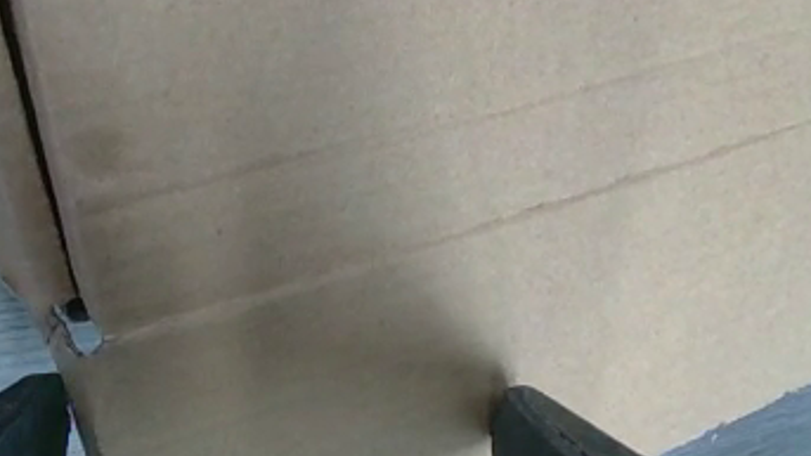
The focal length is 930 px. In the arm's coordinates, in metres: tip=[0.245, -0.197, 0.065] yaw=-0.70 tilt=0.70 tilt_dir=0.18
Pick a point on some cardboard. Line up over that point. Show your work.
Cardboard: at (575, 55)
Going straight down, the gripper lands at: (270, 388)
Offset right in the picture ≈ 0.037 m
Offset up in the picture ≈ 0.054 m
Picture right, in the arm's axes = (cos(yaw), sin(yaw)) = (cos(-0.70), sin(-0.70)) = (0.765, -0.644)
Picture up, in the arm's axes = (-sin(yaw), cos(yaw)) = (0.644, 0.765)
Move = offset right × picture right + offset up × picture up = 0.037 × (0.765, -0.644) + 0.054 × (0.644, 0.765) = (0.063, 0.017) m
Goal = tip + move = (0.245, -0.197) + (0.063, 0.017) = (0.308, -0.180) m
Length of the move = √(0.063² + 0.017²) = 0.065 m
Lined up already (within 0.02 m)? 0.065 ≥ 0.02, so no
